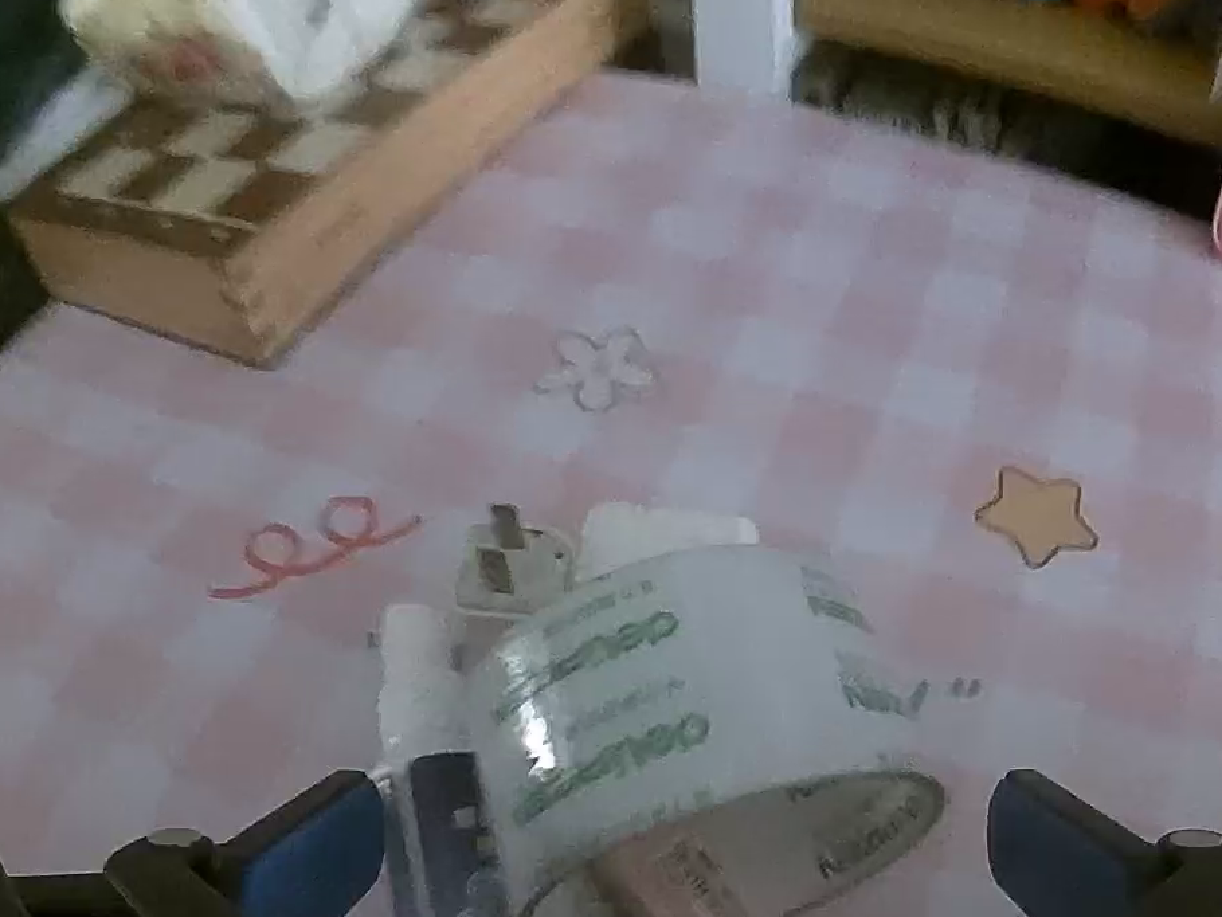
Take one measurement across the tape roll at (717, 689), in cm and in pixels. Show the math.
True span ≈ 7.3 cm
Edges: (484, 796), (899, 690)
Span in pixels = √((899 - 484)² + (796 - 690)²) = 428 px
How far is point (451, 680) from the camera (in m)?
0.222
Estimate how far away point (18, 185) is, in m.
0.360
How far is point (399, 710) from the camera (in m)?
0.219
